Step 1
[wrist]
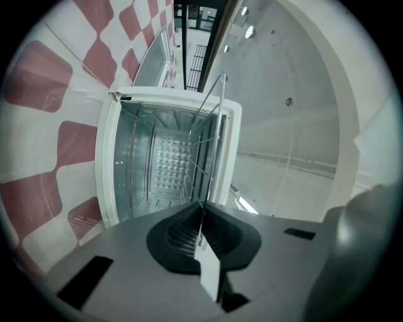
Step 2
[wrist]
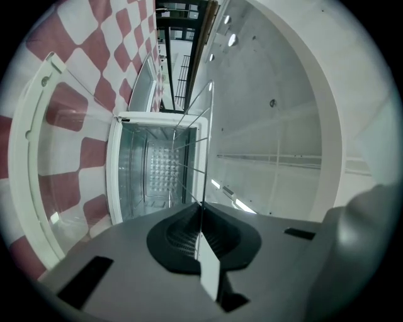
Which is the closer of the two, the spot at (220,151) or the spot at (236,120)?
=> the spot at (236,120)
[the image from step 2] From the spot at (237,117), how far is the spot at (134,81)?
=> 4.98 metres
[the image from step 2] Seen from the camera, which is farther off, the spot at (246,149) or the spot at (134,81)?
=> the spot at (246,149)
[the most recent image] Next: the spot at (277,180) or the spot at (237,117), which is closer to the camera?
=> the spot at (277,180)
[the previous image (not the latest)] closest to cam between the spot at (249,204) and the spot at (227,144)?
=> the spot at (227,144)
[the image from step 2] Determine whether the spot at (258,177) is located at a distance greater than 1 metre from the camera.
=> yes
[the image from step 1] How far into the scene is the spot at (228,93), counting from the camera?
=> 5.30 metres
